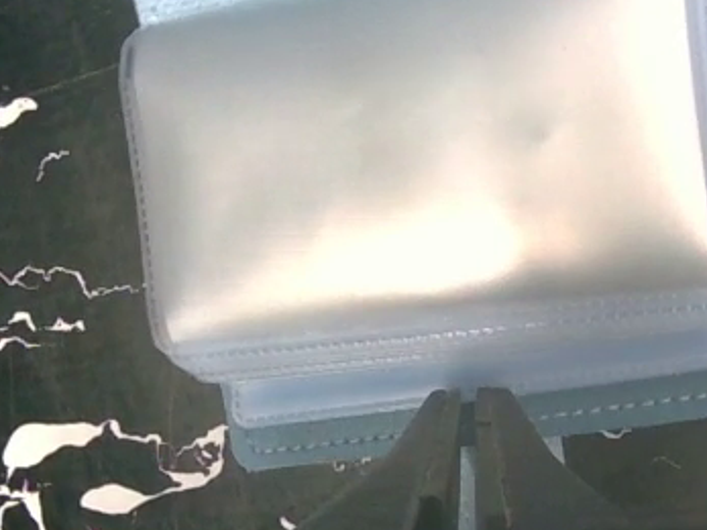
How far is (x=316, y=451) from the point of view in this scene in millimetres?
170

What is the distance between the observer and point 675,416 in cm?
14.4

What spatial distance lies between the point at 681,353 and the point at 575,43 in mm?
53

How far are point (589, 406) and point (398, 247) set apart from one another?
4.5 cm

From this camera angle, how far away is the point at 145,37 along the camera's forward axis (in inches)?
6.01

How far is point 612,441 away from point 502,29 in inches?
2.87

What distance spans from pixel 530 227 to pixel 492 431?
0.030m

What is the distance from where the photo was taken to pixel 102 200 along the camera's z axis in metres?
0.180

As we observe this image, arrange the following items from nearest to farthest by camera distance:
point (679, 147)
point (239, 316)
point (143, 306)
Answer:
point (679, 147) → point (239, 316) → point (143, 306)

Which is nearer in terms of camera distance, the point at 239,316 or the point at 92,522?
the point at 239,316

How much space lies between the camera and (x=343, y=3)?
0.446ft

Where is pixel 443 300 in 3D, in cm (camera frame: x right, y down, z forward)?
(1.4, 0.5, 13.3)

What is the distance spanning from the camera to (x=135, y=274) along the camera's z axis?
0.590 feet

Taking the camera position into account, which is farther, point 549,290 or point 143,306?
point 143,306

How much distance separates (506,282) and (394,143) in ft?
0.087

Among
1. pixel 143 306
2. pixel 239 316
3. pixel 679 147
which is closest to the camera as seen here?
pixel 679 147

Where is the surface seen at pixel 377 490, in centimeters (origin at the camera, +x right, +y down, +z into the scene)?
(0.3, 2.5, 9.7)

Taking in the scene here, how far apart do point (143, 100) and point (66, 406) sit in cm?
7.3

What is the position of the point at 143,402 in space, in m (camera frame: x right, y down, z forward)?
(-0.041, 0.028, 0.183)

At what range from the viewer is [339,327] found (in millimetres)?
139

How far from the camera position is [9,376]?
0.194m

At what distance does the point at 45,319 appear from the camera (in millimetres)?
189
